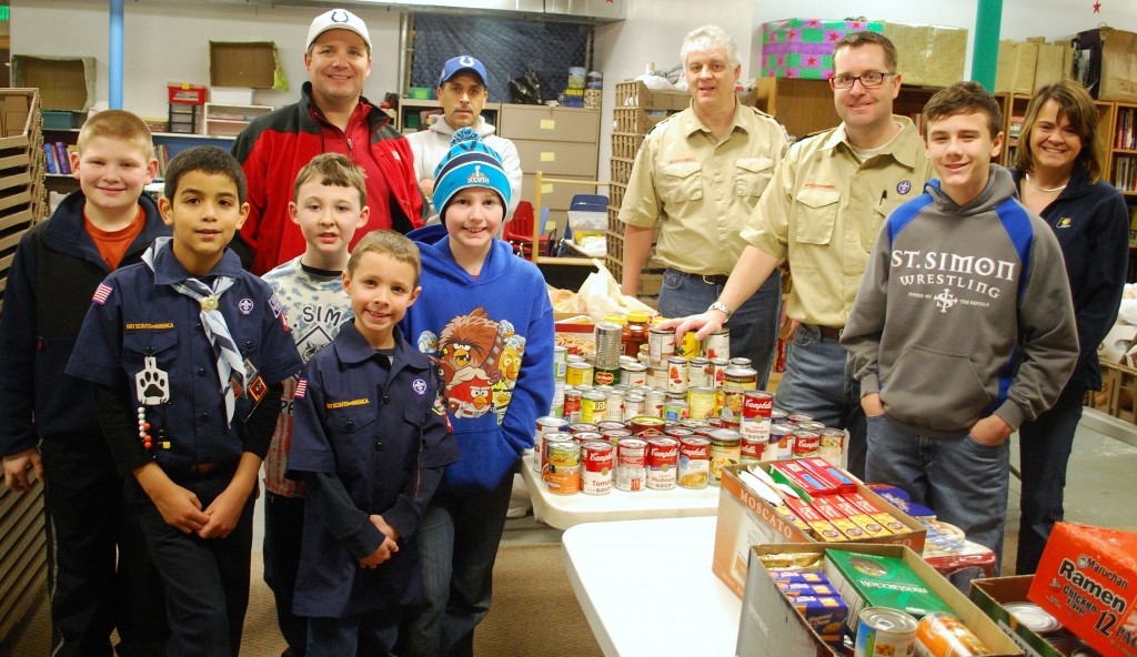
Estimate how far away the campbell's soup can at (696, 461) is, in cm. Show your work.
Opposite edges: (695, 434), (692, 489)
True span ≈ 11.7 cm
Span in pixels = √((695 − 692)² + (489 − 434)²) = 55 px
Focal length ≈ 890 px
Distance = focal length × true span / span in pixels = 890 × 11.7 / 55 = 189.3 cm
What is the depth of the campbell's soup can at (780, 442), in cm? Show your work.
Opposite edges: (778, 423), (778, 459)
True span ≈ 8.1 cm
Span in pixels = 459 − 423 = 36 px
Distance = focal length × true span / span in pixels = 890 × 8.1 / 36 = 200.2 cm
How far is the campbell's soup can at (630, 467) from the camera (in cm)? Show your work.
Opposite edges: (631, 436), (630, 491)
True span ≈ 11.4 cm
Span in pixels = √((631 − 630)² + (491 − 436)²) = 55 px
Distance = focal length × true span / span in pixels = 890 × 11.4 / 55 = 184.5 cm
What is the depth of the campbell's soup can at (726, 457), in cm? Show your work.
Opposite edges: (717, 428), (717, 480)
True span ≈ 11.3 cm
Span in pixels = 480 − 428 = 52 px
Distance = focal length × true span / span in pixels = 890 × 11.3 / 52 = 193.4 cm
